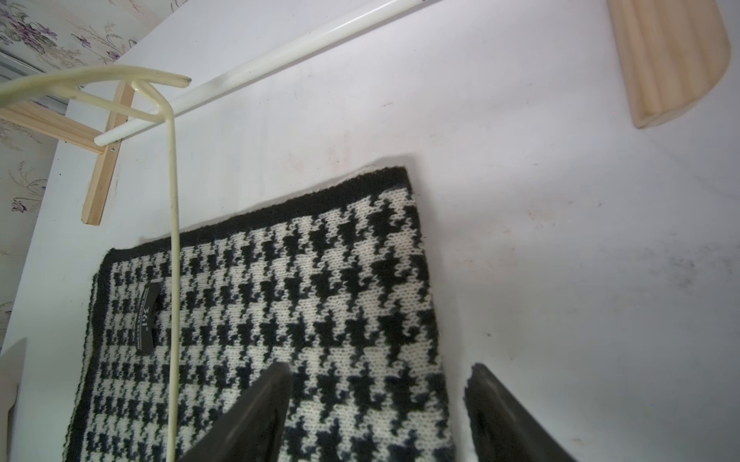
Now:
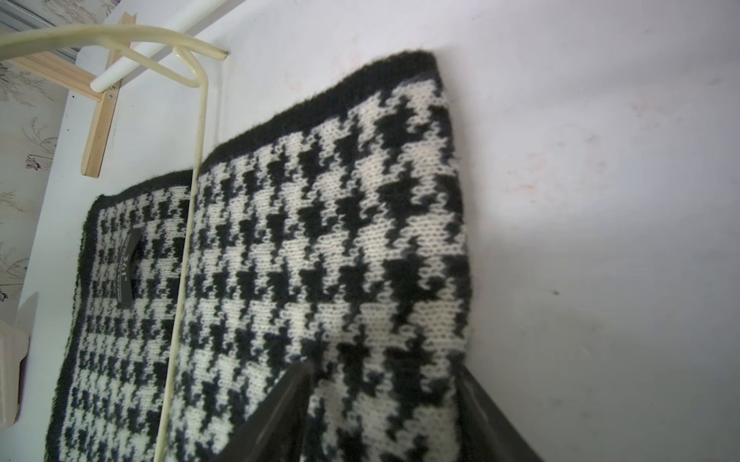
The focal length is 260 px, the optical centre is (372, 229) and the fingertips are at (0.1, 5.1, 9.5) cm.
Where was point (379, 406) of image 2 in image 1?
[384, 416]
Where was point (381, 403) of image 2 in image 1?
[386, 413]
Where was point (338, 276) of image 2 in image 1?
[344, 327]
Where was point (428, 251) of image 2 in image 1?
[407, 309]
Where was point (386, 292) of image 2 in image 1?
[381, 339]
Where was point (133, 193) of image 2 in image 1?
[149, 250]
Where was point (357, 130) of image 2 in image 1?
[354, 220]
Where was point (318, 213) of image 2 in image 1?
[327, 279]
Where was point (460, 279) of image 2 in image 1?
[429, 326]
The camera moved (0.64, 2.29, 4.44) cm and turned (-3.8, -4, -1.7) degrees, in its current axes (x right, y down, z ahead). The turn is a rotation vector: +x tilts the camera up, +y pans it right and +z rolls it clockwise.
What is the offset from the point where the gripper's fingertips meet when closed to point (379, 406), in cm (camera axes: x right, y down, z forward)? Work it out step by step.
Match in image 1: (384, 416)
Lens distortion: small, but non-square pixels can throw off triangulation
Depth ≈ 8.5 cm
Right of the camera ≈ 0.2 cm
Down from the camera ≈ 5.4 cm
Offset = (right, down, depth) − fingertips = (0.2, 5.4, 8.5) − (0.1, 5.1, 9.5) = (0.1, 0.3, -1.0) cm
Between the fingers? yes
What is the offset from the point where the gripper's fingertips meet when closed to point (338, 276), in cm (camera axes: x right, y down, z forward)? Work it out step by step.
Match in image 1: (344, 327)
Lens distortion: small, but non-square pixels can throw off triangulation
Depth ≈ 10.2 cm
Right of the camera = (x − centre x) × depth ÷ focal length = (338 − 372) × 10.2 ÷ 260 = -1.3 cm
Down from the camera = (y − centre y) × depth ÷ focal length = (276 − 229) × 10.2 ÷ 260 = 1.8 cm
Offset = (right, down, depth) − fingertips = (-1.3, 1.8, 10.2) − (0.1, 5.1, 9.5) = (-1.4, -3.3, 0.7) cm
Between the fingers? no
